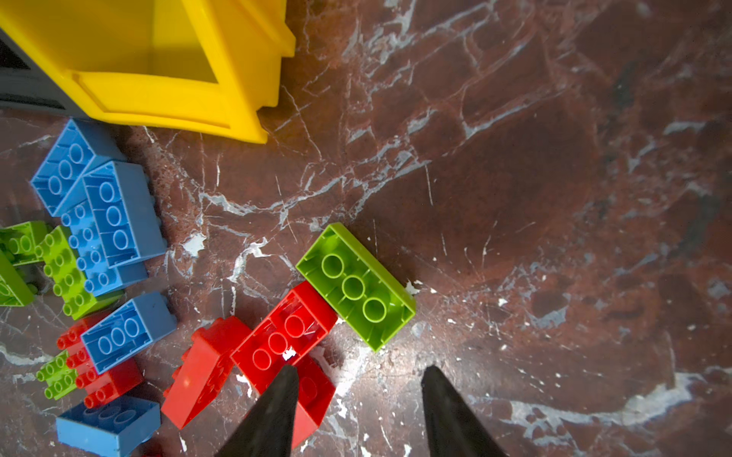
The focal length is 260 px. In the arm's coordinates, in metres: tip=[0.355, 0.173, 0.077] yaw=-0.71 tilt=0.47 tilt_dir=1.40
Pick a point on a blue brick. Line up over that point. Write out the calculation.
Blue brick: pixel (85, 148)
Where the gripper would land: (381, 321)
Gap right in the picture ≈ -0.211 m
Gap up in the picture ≈ 0.097 m
Picture right, in the arm's axes = (cos(yaw), sin(yaw)) = (cos(-0.71), sin(-0.71)) = (0.758, -0.652)
Picture up, in the arm's axes = (-sin(yaw), cos(yaw)) = (0.652, 0.758)
Move = gap right × picture right + gap up × picture up = -0.211 × (0.758, -0.652) + 0.097 × (0.652, 0.758) = (-0.097, 0.211) m
Goal = tip + move = (0.355, 0.173) + (-0.097, 0.211) = (0.258, 0.384) m
Length of the move = √((-0.097)² + 0.211²) = 0.232 m
Already lined up (within 0.02 m)? 0.232 ≥ 0.02, so no
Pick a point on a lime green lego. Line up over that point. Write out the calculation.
Lime green lego: pixel (354, 283)
Where the gripper would land: (381, 321)
Gap right in the picture ≈ -0.016 m
Gap up in the picture ≈ 0.018 m
Picture right, in the arm's axes = (cos(yaw), sin(yaw)) = (cos(-0.71), sin(-0.71)) = (0.758, -0.652)
Picture up, in the arm's axes = (-sin(yaw), cos(yaw)) = (0.652, 0.758)
Move = gap right × picture right + gap up × picture up = -0.016 × (0.758, -0.652) + 0.018 × (0.652, 0.758) = (0.000, 0.024) m
Goal = tip + move = (0.355, 0.173) + (0.000, 0.024) = (0.355, 0.197) m
Length of the move = √(0.000² + 0.024²) = 0.024 m
Already lined up (within 0.02 m)? 0.024 ≥ 0.02, so no
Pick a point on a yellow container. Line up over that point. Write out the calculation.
Yellow container: pixel (176, 64)
Where the gripper would land: (381, 321)
Gap right in the picture ≈ -0.145 m
Gap up in the picture ≈ 0.150 m
Picture right, in the arm's axes = (cos(yaw), sin(yaw)) = (cos(-0.71), sin(-0.71)) = (0.758, -0.652)
Picture up, in the arm's axes = (-sin(yaw), cos(yaw)) = (0.652, 0.758)
Move = gap right × picture right + gap up × picture up = -0.145 × (0.758, -0.652) + 0.150 × (0.652, 0.758) = (-0.012, 0.208) m
Goal = tip + move = (0.355, 0.173) + (-0.012, 0.208) = (0.343, 0.381) m
Length of the move = √((-0.012)² + 0.208²) = 0.208 m
Already lined up (within 0.02 m)? 0.208 ≥ 0.02, so no
